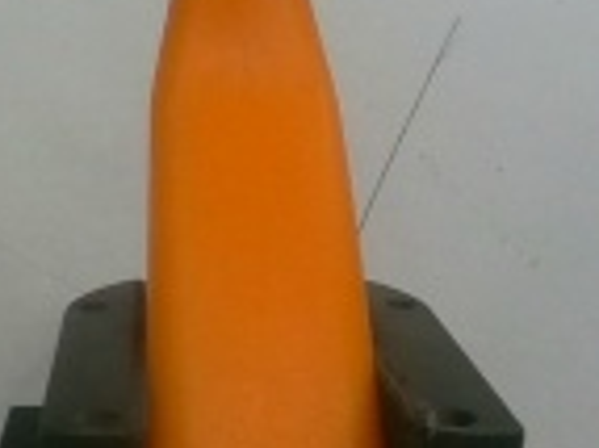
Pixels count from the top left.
What's the camera's distance to the surface at <77, 433>?
Answer:
2.9 inches
Estimate the camera's range to the surface at <307, 186>.
Answer:
3.9 inches
Give me the depth of the surface at <320, 10>.
Answer:
11.3 inches
Distance of the surface at <383, 140> from the lens?
Answer:
10.1 inches
Check which of the surface at <165, 249> and the surface at <588, 224> is farther from the camera.
Answer:
The surface at <588, 224>
